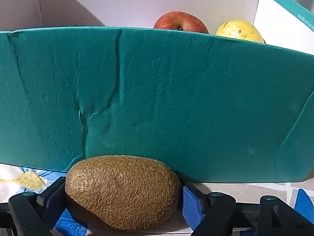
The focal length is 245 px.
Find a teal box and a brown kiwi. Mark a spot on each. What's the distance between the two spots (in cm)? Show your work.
Teal box: pixel (151, 100), depth ≈ 11.5 cm
Brown kiwi: pixel (123, 192), depth ≈ 12.2 cm
Difference across the image ≈ 4.8 cm
Depth difference = 12.2 - 11.5 = 0.7 cm
Total distance = sqrt(difference across the image^2 + depth difference^2) = sqrt(4.8^2 + 0.7^2) = 4.9 cm
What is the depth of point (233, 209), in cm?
8.1
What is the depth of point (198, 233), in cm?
6.6
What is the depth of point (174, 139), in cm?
13.4
